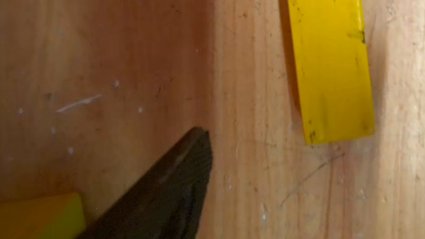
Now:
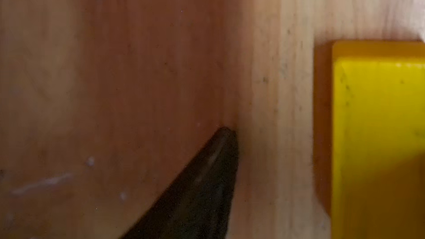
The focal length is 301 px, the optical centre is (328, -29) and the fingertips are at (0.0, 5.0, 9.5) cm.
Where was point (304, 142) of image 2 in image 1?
[274, 60]
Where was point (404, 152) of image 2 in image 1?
[343, 50]
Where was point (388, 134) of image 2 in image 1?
[330, 39]
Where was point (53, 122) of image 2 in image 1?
[89, 54]
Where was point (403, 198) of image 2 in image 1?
[347, 83]
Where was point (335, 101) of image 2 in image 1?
[291, 20]
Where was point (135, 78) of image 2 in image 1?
[150, 18]
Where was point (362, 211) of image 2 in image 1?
[320, 97]
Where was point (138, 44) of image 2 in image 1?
out of view
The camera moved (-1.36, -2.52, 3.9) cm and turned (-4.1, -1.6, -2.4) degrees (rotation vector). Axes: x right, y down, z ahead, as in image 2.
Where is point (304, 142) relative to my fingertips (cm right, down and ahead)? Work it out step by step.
Same point in image 1: (274, 60)
Lens distortion: small
With the camera's turn undone = (274, 60) rotated by (4.1, 1.6, 2.4) degrees = (280, 35)
Parallax in y = 35 - 142 = -107 px
Pixels from centre = 35 - (-29) = 64 px
Depth = (focal length * move down - pixels from centre * move ahead) / parallax = (301 * (-2.52) - 64 * 3.9) / (-107) = (-758.52 - 249.6) / (-107) = -1008.12 / (-107) = 9.4 cm
Right of the camera ≈ -0.7 cm
Down from the camera ≈ 5.0 cm
From the fingertips = (right, down, depth) - fingertips = (-0.7, 5.0, 9.4) - (0.0, 5.0, 9.5) = (-0.7, 0.0, -0.1) cm
Is that point where the fingertips would close? yes
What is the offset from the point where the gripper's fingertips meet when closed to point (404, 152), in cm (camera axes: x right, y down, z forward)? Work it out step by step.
Same point in image 1: (343, 50)
Lens distortion: small
With the camera's turn undone = (343, 50) rotated by (4.1, 1.6, 2.4) degrees = (348, 28)
Parallax in y = 28 - 152 = -124 px
Pixels from centre = 28 - (-29) = 57 px
Depth = (focal length * move down - pixels from centre * move ahead) / parallax = (301 * (-2.52) - 57 * 3.9) / (-124) = (-758.52 - 222.3) / (-124) = -980.82 / (-124) = 7.9 cm
Right of the camera ≈ 2.0 cm
Down from the camera ≈ 4.5 cm
From the fingertips = (right, down, depth) - fingertips = (2.0, 4.5, 7.9) - (0.0, 5.0, 9.5) = (2.0, -0.5, -1.6) cm
Is that point where the fingertips would close? maybe
